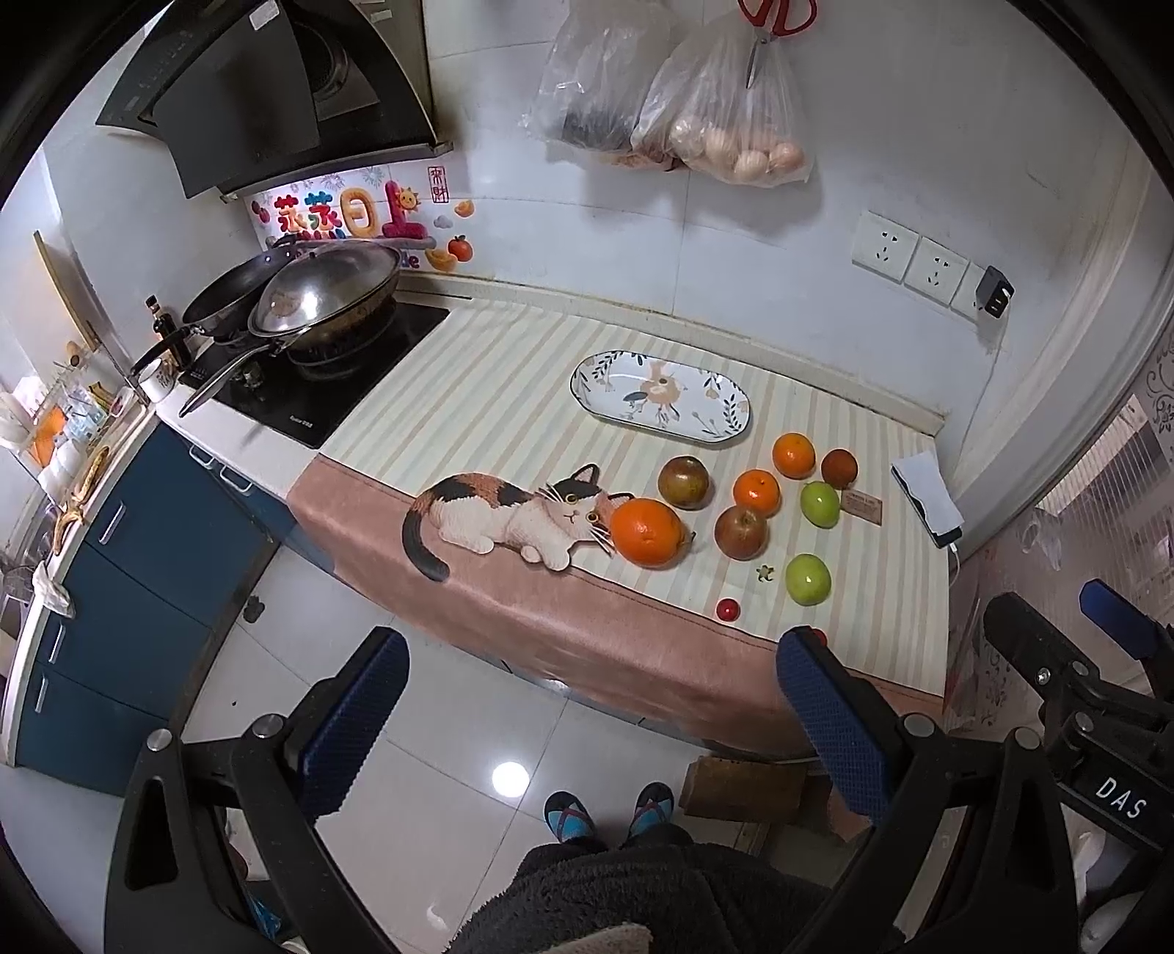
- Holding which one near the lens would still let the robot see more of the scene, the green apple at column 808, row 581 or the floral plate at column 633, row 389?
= the green apple
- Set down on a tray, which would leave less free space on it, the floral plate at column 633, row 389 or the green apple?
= the floral plate
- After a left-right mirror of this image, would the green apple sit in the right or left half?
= left
